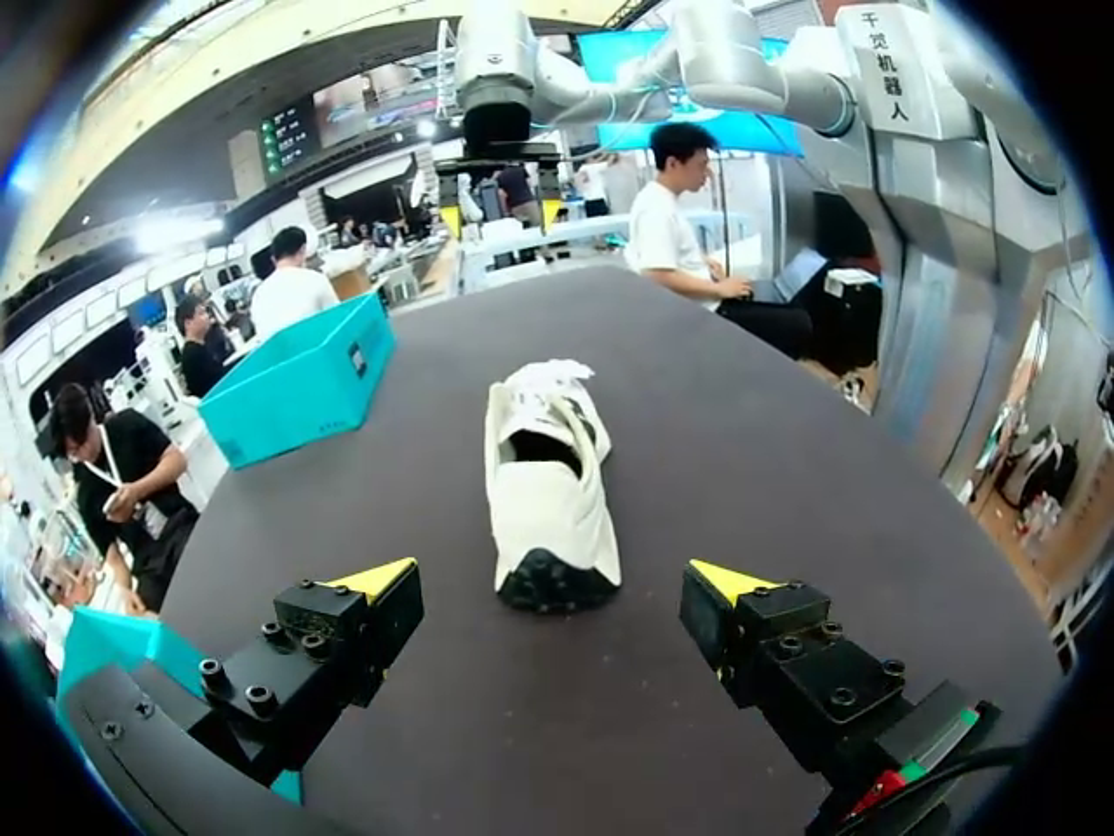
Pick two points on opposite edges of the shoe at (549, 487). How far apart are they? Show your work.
Actual size ≈ 7.2 cm
Opposite edges: (488, 492), (601, 483)
Apparent size = √((601 - 488)² + (492 - 483)²) = 113 px
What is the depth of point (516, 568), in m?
0.210
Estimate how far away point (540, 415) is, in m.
0.263
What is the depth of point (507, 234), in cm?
204.7
